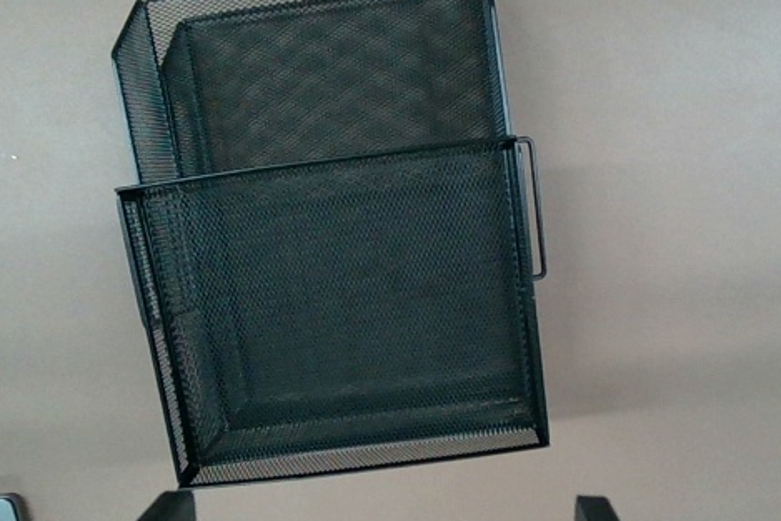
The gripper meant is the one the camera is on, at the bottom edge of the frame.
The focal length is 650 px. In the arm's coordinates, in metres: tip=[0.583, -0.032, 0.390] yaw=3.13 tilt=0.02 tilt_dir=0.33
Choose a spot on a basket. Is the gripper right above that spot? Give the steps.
Basket: pixel (338, 315)
Going straight down, the gripper lands at: (424, 292)
Offset right in the picture ≈ -0.074 m
Offset up in the picture ≈ -0.019 m
Picture right, in the arm's axes = (cos(yaw), sin(yaw)) = (cos(3.13), sin(3.13)) = (-1.000, 0.012)
Picture up, in the arm's axes = (-sin(yaw), cos(yaw)) = (-0.012, -1.000)
Move = offset right · picture right + offset up · picture up = -0.074 · (-1.000, 0.012) + (-0.019) · (-0.012, -1.000) = (0.074, 0.018) m
Goal = tip + move = (0.583, -0.032) + (0.074, 0.018) = (0.657, -0.014) m
Distance to move = √(0.074² + 0.018²) = 0.076 m
Lined up (within 0.02 m)? 0.076 ≥ 0.02, so no
